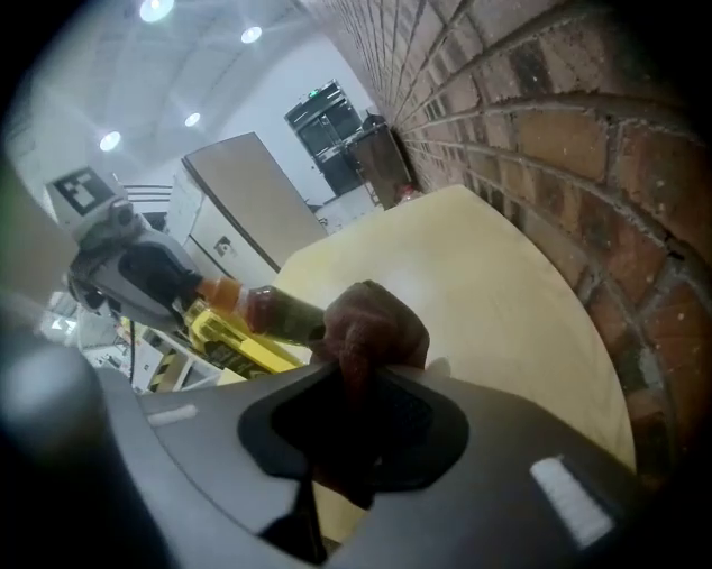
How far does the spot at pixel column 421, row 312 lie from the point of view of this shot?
Maybe 18.5 cm.
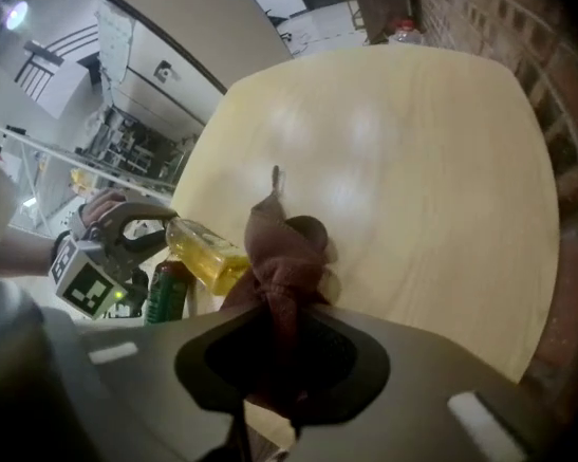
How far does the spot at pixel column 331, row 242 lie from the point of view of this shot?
Maybe 14.9 cm.
